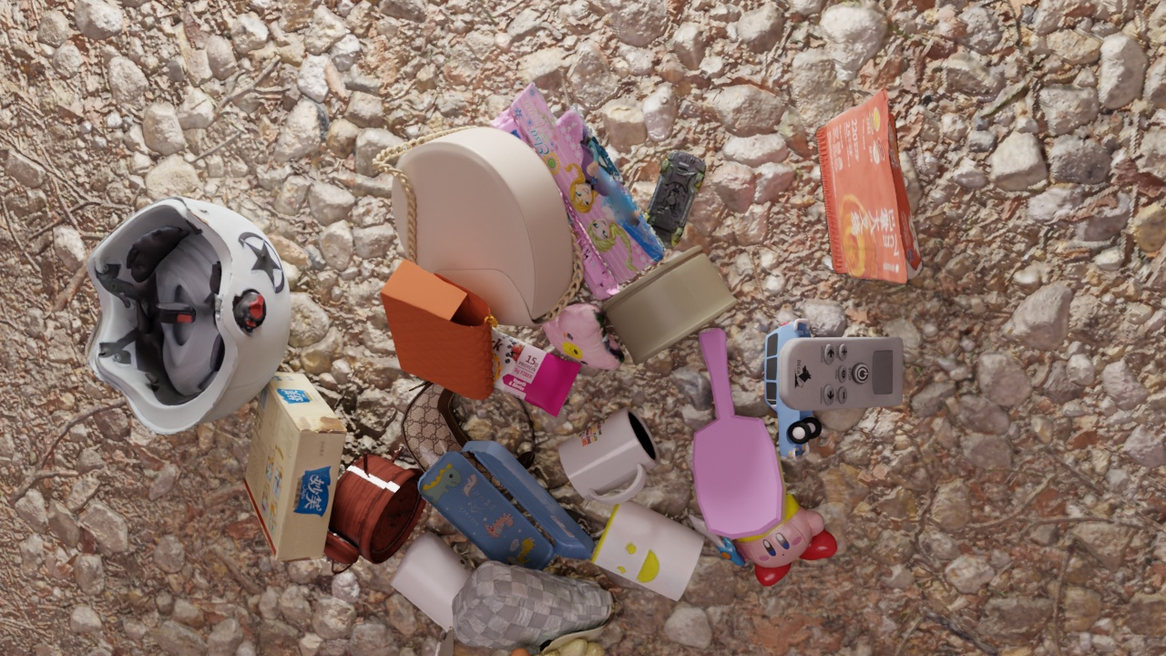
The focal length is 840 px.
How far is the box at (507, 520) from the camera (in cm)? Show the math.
Edge pixels: (471, 441), (590, 558)
Actual span ~ 18.9 cm
Span in the image = sqrt((590 - 471)**2 + (558 - 441)**2) = 167 px
Distance from the camera = focal length * actual span / span in the image = 840 * 18.9 / 167 = 95.1 cm
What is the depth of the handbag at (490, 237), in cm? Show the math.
Edge pixels: (451, 128), (516, 326)
Actual span ~ 22.1 cm
Span in the image = sqrt((516 - 451)**2 + (326 - 128)**2) = 208 px
Distance from the camera = focal length * actual span / span in the image = 840 * 22.1 / 208 = 89.2 cm
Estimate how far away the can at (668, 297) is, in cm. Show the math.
Edge pixels: (617, 336), (719, 272)
Actual span ~ 12.8 cm
Span in the image = sqrt((719 - 617)**2 + (336 - 272)**2) = 120 px
Distance from the camera = focal length * actual span / span in the image = 840 * 12.8 / 120 = 89.6 cm
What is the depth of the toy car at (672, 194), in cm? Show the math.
Edge pixels: (699, 158), (665, 247)
Actual span ~ 10.5 cm
Span in the image = sqrt((699 - 665)**2 + (247 - 158)**2) = 95 px
Distance from the camera = focal length * actual span / span in the image = 840 * 10.5 / 95 = 92.8 cm
